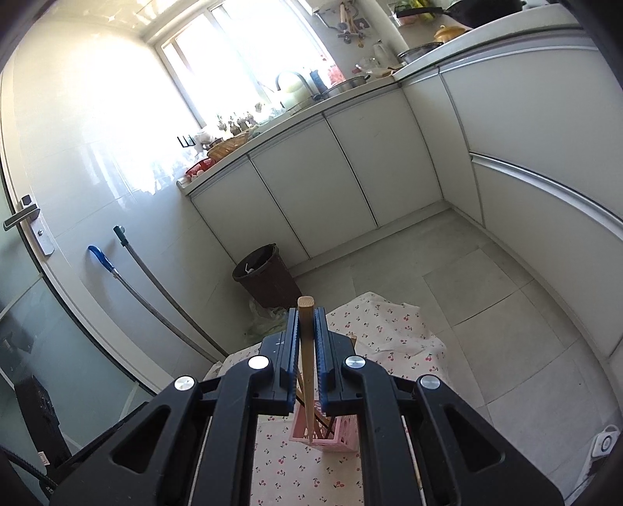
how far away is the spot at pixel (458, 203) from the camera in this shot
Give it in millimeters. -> 950 millimeters
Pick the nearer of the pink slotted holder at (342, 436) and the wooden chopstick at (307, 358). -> the wooden chopstick
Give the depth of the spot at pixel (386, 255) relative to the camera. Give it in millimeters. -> 1147 millimeters
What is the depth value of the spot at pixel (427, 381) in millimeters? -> 64 millimeters
